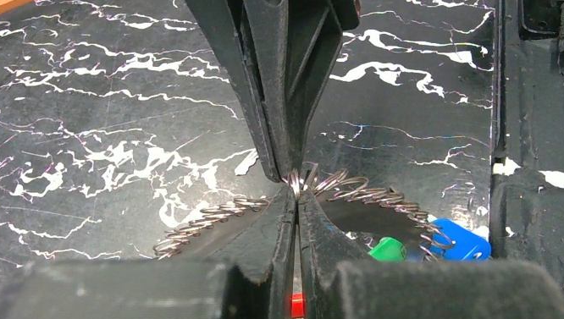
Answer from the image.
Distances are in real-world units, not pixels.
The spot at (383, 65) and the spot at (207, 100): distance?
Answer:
Around 15.0 cm.
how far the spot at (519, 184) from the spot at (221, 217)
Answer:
approx 19.4 cm
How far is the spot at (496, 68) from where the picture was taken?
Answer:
About 27.8 cm.
